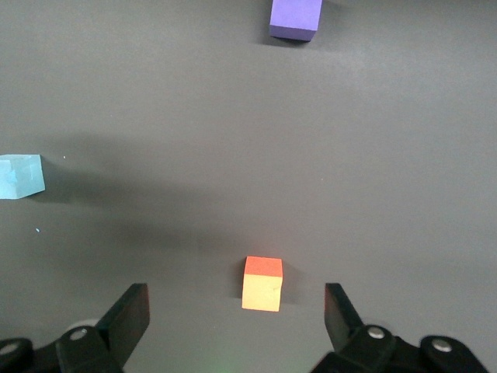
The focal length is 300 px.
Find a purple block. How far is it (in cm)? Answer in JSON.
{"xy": [293, 17], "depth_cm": 38.1}
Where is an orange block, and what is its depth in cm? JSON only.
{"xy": [262, 276], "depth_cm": 46.4}
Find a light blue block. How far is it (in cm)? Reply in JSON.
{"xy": [21, 174], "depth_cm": 47.0}
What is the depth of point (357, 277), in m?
0.519
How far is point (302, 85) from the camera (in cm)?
45.2
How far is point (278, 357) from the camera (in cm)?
56.8
